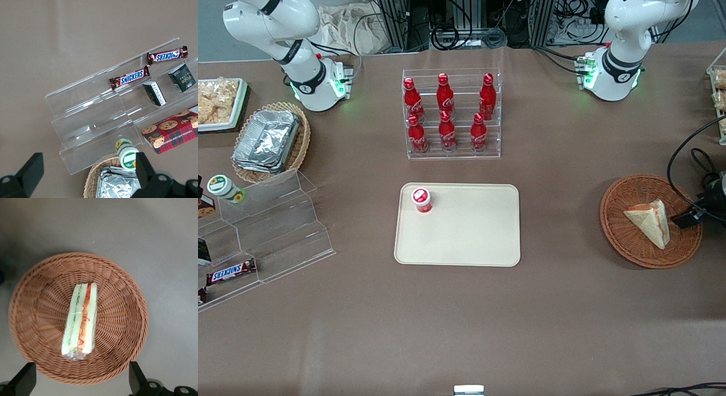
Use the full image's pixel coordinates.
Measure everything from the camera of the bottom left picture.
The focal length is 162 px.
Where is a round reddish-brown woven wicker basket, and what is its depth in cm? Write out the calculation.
Position in the image: (34, 340)
Endpoints: (22, 278), (135, 358)
Size in the image = √((135 - 22)² + (358 - 278)²) = 138 px
Physical size ≈ 28.8 cm
Depth = focal length · physical size / size in the image = 162 · 28.8 / 138 = 33.8 cm
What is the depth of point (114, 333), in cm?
38.2
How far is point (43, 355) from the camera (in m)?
0.38
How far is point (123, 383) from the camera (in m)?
0.43
